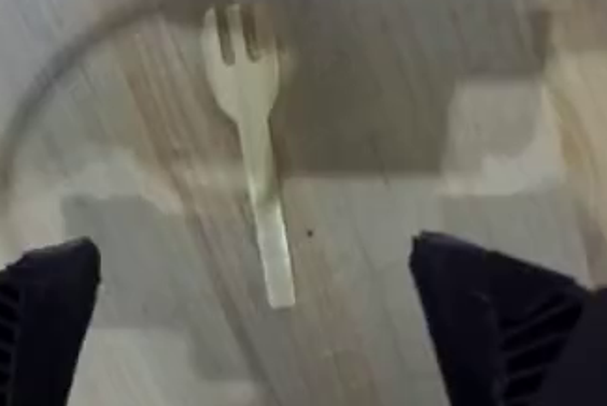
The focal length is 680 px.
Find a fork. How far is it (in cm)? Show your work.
Position in the image: (239, 53)
Edge pixels: (231, 7), (290, 306)
Apparent size = sqrt((290 - 231)^2 + (306 - 7)^2) = 305 px
Real size: about 11.1 cm
Distance = focal length * real size / apparent size = 680 * 11.1 / 305 = 24.7 cm
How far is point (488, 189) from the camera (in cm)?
24.7
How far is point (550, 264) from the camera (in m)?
0.26
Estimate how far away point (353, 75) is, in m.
0.24
